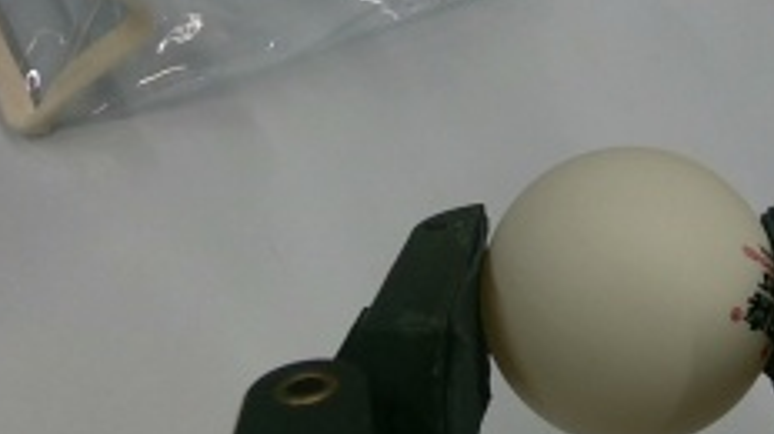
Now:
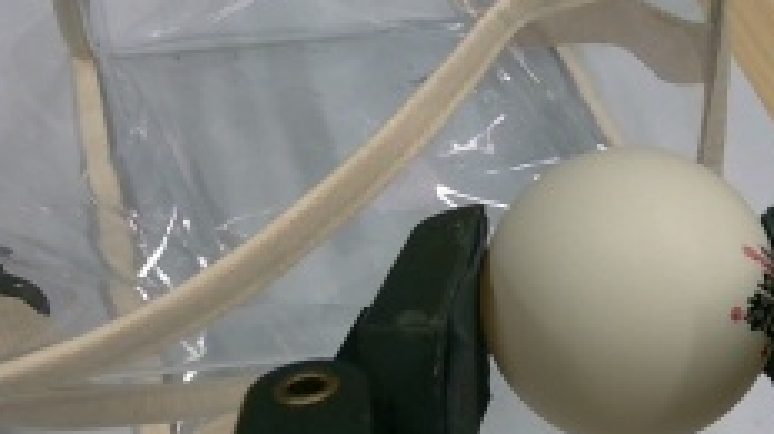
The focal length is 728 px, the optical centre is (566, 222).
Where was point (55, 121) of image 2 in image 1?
out of view
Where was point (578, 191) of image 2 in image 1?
moved
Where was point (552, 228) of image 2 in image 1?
moved
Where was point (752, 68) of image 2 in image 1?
out of view
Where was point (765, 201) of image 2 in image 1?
out of view
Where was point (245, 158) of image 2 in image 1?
out of view
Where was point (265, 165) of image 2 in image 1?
out of view
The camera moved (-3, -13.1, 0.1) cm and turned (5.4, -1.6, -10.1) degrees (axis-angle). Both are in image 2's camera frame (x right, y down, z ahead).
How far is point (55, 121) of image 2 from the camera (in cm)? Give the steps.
Same point in image 1: out of view, so can't triangulate
Depth ≈ 32.2 cm
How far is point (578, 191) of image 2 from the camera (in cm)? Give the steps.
Same point in image 1: it moved, so can't triangulate
Depth ≈ 9.1 cm
